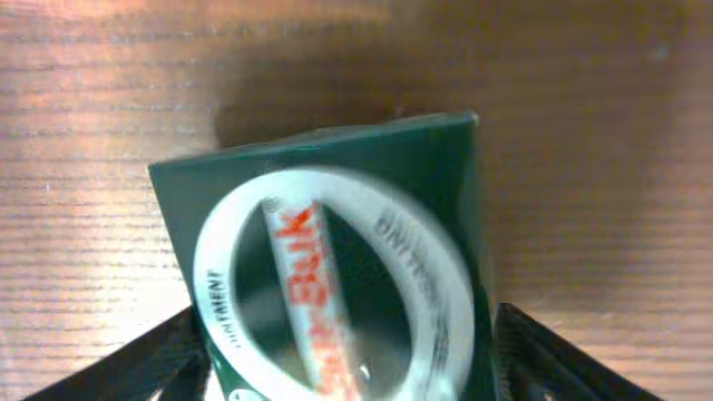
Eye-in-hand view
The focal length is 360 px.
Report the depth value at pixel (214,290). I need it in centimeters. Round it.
8 centimeters

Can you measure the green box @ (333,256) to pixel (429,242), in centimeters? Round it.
2 centimeters

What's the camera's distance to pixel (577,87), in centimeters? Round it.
9 centimeters

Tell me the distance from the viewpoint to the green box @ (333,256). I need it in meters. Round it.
0.07 meters

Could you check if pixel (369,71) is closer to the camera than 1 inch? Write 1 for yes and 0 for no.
0

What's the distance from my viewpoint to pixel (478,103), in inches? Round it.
3 inches

